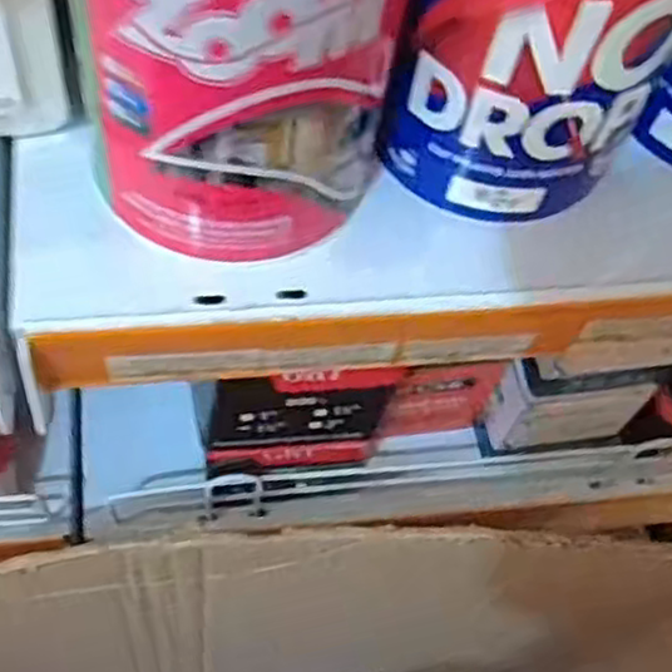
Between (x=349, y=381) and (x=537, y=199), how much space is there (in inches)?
4.63

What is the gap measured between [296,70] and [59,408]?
323mm

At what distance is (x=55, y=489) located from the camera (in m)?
0.50

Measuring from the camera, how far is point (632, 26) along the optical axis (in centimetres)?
28.3

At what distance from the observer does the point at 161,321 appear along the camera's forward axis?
0.31 metres

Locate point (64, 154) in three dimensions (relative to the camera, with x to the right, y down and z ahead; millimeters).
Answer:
(-109, -72, 349)

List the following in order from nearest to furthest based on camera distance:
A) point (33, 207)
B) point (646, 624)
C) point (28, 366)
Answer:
point (28, 366), point (33, 207), point (646, 624)

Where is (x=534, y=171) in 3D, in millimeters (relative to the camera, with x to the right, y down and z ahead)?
(70, -58, 331)

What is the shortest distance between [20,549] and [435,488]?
10.03 inches

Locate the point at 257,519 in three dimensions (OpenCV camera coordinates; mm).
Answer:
(-48, 111, 513)

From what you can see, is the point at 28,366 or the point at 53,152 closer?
the point at 28,366

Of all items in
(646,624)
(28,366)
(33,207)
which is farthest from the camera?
(646,624)

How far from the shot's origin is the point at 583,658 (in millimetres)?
655

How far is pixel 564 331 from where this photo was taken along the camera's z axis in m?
0.35

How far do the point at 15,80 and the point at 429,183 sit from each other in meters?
0.16

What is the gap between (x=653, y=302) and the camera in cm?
34.9

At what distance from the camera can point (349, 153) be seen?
0.31 meters

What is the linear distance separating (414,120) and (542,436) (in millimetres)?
254

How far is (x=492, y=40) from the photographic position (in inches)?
11.36

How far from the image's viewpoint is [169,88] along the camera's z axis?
0.27 meters

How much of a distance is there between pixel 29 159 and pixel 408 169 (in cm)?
14.9

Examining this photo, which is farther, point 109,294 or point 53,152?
point 53,152

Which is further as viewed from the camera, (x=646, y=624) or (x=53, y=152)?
(x=646, y=624)
